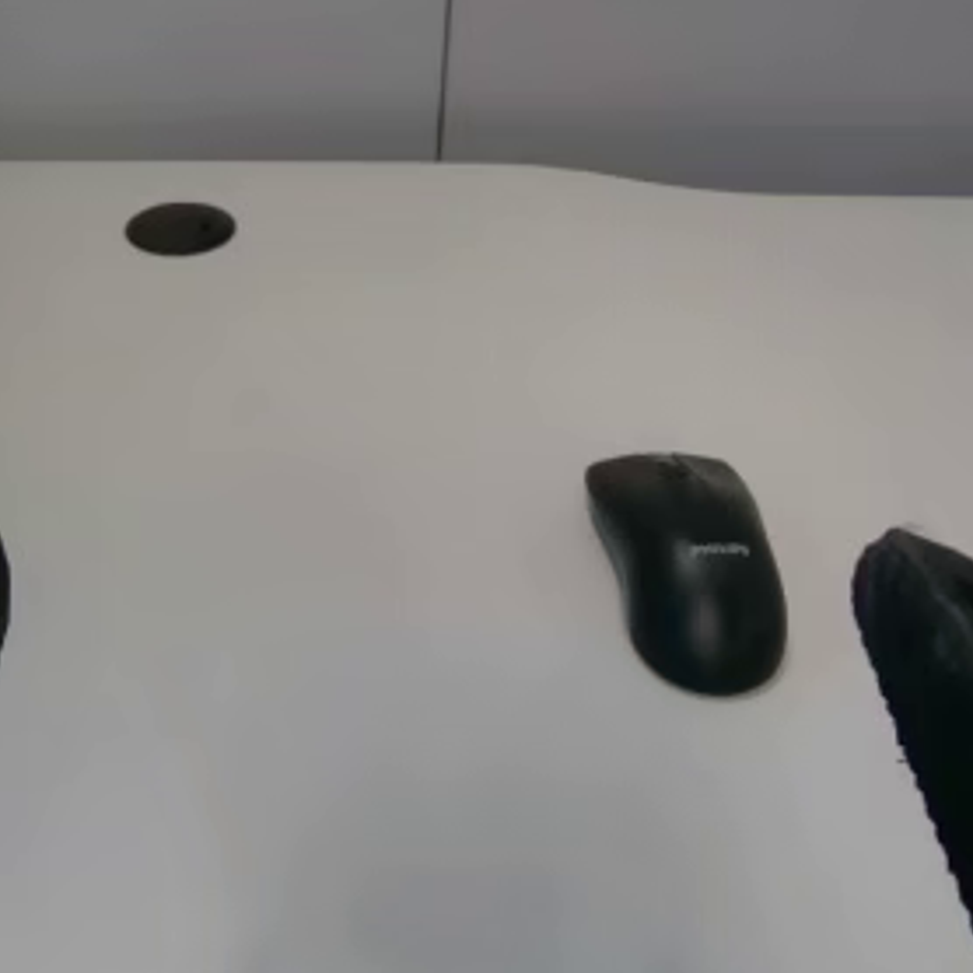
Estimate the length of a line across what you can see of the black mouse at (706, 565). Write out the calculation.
Actual span ~ 5.1 cm
Opposite edges: (624, 592), (767, 546)
Span in the image = sqrt((767 - 624)**2 + (592 - 546)**2) = 150 px
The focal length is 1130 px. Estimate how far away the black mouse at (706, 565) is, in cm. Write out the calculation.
Distance = focal length * actual span / span in the image = 1130 * 5.1 / 150 = 38.4 cm
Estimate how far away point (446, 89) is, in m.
0.670
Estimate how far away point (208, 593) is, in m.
0.414
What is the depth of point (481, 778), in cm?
35.9
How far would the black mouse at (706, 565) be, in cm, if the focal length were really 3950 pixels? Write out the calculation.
Distance = focal length * actual span / span in the image = 3950 * 5.1 / 150 = 134.3 cm
